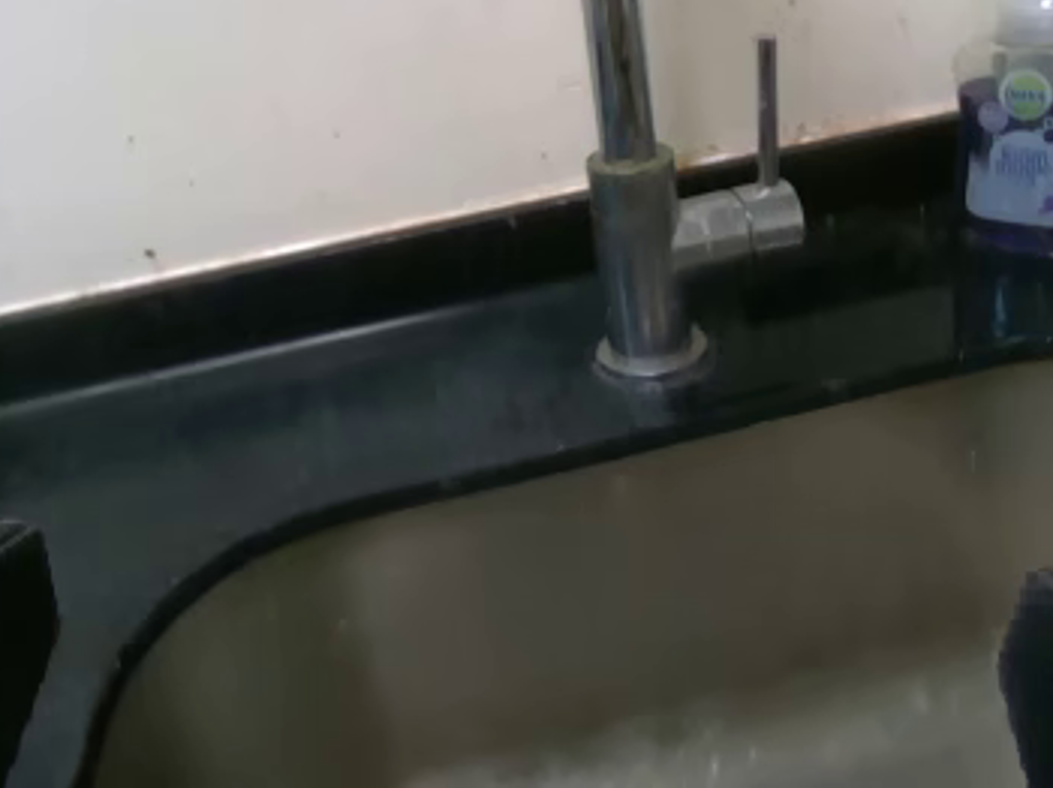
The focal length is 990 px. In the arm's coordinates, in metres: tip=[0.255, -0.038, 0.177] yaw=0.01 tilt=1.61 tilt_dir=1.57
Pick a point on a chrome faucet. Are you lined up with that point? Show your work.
Chrome faucet: at (609, 40)
Going straight down, the gripper lands: below the image
Error right in the image ≈ 0.021 m
Error up in the image ≈ 0.325 m
Image right, in the arm's axes = (cos(yaw), sin(yaw)) = (cos(0.01), sin(0.01)) = (1.000, 0.010)
Image up, in the arm's axes = (-sin(yaw), cos(yaw)) = (-0.010, 1.000)
Move = error right × image right + error up × image up = 0.021 × (1.000, 0.010) + 0.325 × (-0.010, 1.000) = (0.018, 0.325) m
Goal = tip + move = (0.255, -0.038) + (0.018, 0.325) = (0.273, 0.287) m
Length of the move = √(0.018² + 0.325²) = 0.325 m
Lined up (within 0.02 m)? 0.325 ≥ 0.02, so no
